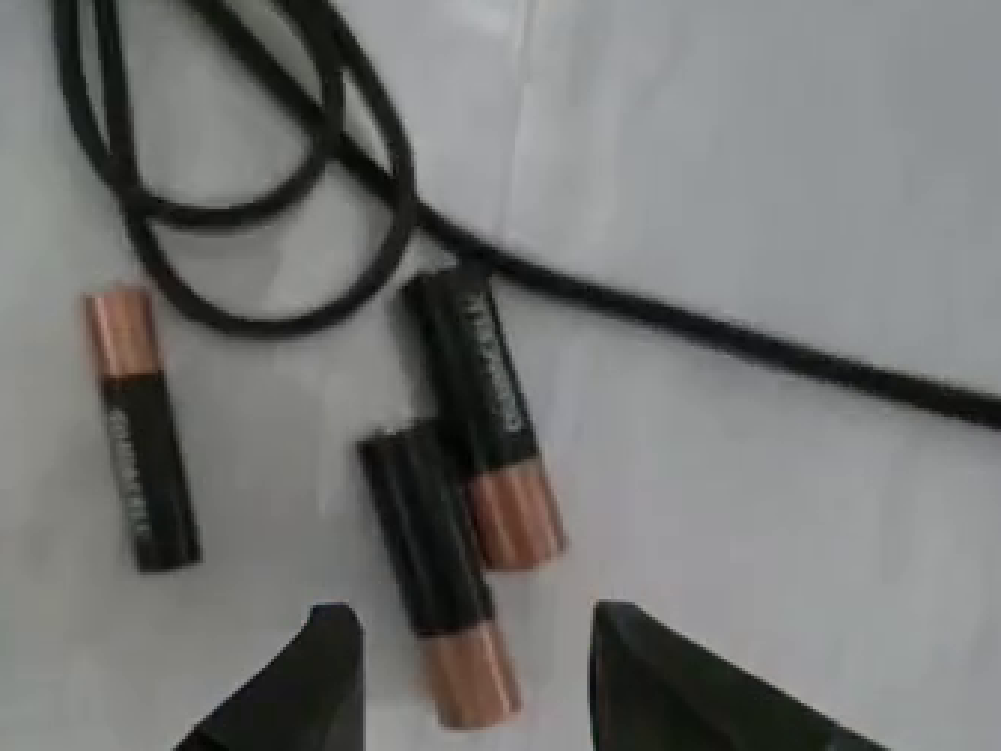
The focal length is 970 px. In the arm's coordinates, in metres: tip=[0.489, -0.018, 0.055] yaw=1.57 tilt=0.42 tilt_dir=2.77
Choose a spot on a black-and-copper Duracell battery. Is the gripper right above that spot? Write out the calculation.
Black-and-copper Duracell battery: at (406, 469)
Spot straight below the gripper: (416, 625)
Gap right in the image ≈ -0.002 m
Gap up in the image ≈ 0.024 m
Image right, in the arm's axes = (cos(yaw), sin(yaw)) = (cos(1.57), sin(1.57)) = (0.001, 1.000)
Image up, in the arm's axes = (-sin(yaw), cos(yaw)) = (-1.000, 0.001)
Move = gap right × image right + gap up × image up = -0.002 × (0.001, 1.000) + 0.024 × (-1.000, 0.001) = (-0.024, -0.002) m
Goal = tip + move = (0.489, -0.018) + (-0.024, -0.002) = (0.465, -0.020) m
Length of the move = √((-0.024)² + (-0.002)²) = 0.024 m
Lined up (within 0.02 m)? 0.024 ≥ 0.02, so no
